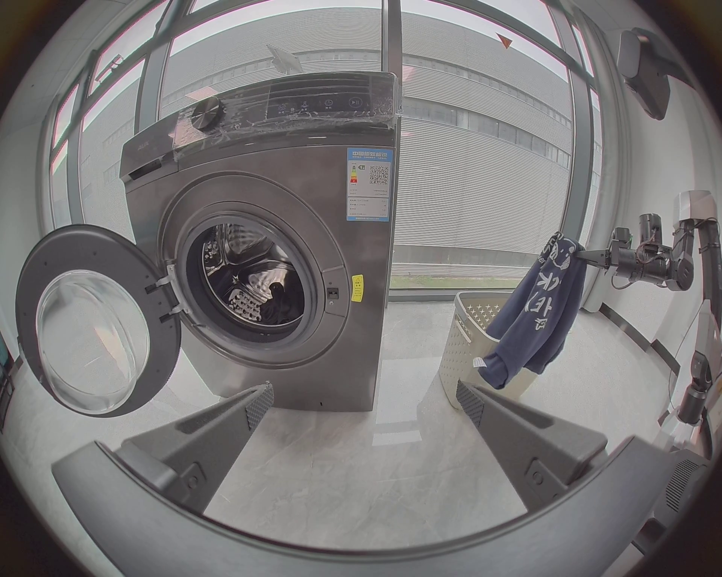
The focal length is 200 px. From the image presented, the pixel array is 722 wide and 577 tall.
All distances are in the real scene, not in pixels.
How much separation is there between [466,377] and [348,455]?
1.383ft

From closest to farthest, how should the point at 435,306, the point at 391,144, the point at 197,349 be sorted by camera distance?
the point at 391,144
the point at 197,349
the point at 435,306

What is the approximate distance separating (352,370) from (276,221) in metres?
0.379

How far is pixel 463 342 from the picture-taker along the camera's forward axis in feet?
1.737

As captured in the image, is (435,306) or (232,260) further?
(435,306)

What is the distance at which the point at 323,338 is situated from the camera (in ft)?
1.375

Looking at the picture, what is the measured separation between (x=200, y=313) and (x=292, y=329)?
23.5cm

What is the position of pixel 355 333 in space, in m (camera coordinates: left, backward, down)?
(0.010, -0.407, 0.097)

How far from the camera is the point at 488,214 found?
41.40 inches

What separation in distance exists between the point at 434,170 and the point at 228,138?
101.7 centimetres

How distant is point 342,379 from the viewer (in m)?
0.487

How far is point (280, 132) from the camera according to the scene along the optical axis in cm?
22.5

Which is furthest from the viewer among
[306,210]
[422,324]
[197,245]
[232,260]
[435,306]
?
[435,306]

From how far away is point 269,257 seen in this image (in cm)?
61.8

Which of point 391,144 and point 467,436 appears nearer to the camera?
point 391,144

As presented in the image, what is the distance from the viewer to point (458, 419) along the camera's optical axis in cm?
55.0

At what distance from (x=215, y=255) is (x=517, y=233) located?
5.595ft

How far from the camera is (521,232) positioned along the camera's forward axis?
1.115 metres

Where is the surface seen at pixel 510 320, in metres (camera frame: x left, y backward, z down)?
(-0.373, -0.411, 0.081)

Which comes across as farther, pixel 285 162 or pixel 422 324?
pixel 422 324

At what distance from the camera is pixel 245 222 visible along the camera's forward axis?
297 mm

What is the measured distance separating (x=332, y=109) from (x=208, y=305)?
19.60 inches

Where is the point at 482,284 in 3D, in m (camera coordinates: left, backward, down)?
(-0.906, -1.313, -0.022)
